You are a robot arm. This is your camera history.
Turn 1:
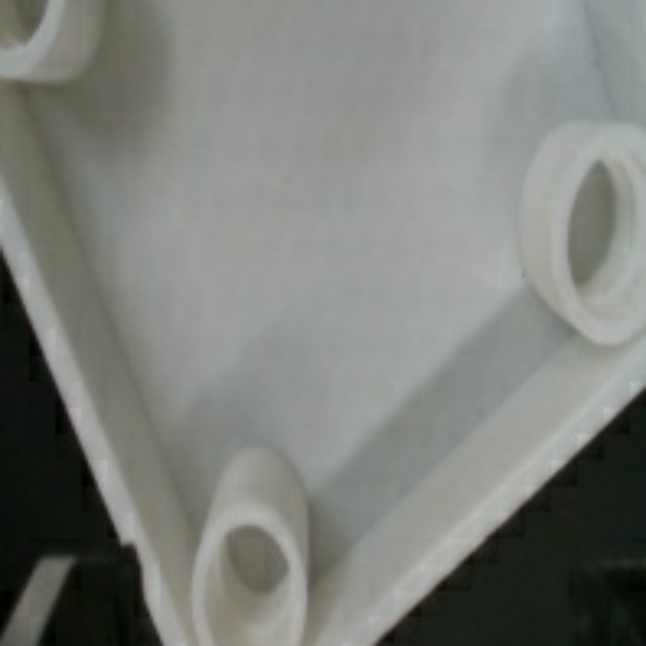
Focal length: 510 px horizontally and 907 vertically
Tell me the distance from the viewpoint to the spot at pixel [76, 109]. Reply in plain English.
Depth: 0.157m.

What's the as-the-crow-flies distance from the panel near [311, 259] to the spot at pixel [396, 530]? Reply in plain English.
~0.056m

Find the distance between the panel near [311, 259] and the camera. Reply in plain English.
The depth is 0.163m.

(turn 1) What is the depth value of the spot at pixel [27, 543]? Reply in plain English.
Depth: 0.172m.

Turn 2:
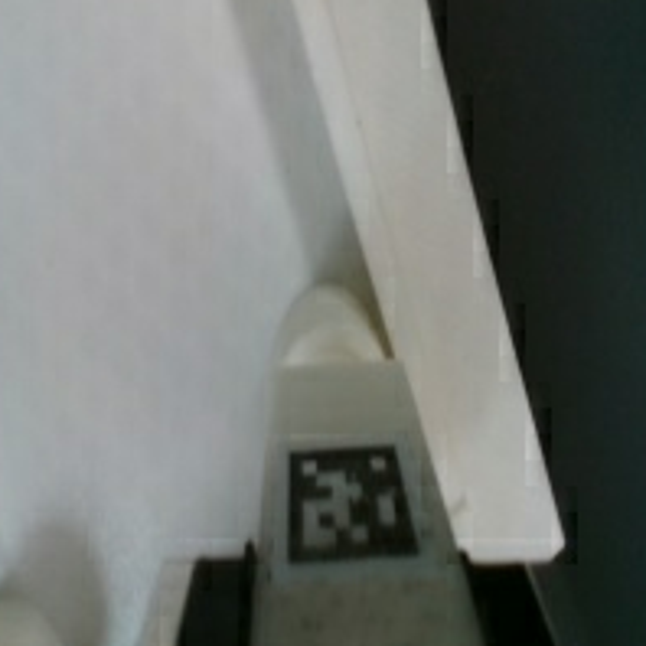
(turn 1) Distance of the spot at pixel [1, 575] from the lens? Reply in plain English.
The camera is 0.173m from the spot at pixel [1, 575].

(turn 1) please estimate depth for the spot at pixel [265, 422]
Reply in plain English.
It's 0.169m away.

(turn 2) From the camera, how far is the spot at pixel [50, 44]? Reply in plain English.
Close to 0.140m.

